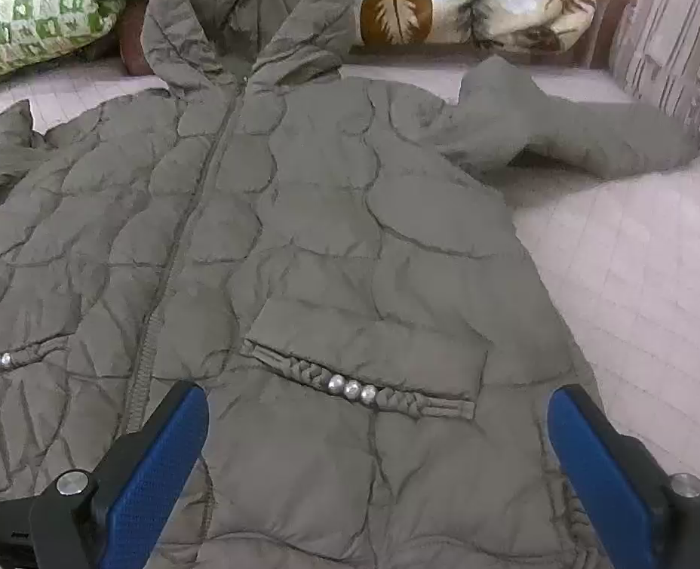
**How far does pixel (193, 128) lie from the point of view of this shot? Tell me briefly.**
About 46.7 cm from the camera.

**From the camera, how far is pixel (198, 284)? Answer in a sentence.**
The camera is 31.2 cm from pixel (198, 284).

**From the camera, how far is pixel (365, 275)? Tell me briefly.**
About 31.3 cm from the camera.

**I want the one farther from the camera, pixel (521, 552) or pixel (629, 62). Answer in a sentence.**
The more distant is pixel (629, 62).

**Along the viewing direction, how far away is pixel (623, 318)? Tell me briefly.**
About 32.6 cm.

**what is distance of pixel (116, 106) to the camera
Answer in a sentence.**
I'd say 51.1 cm.

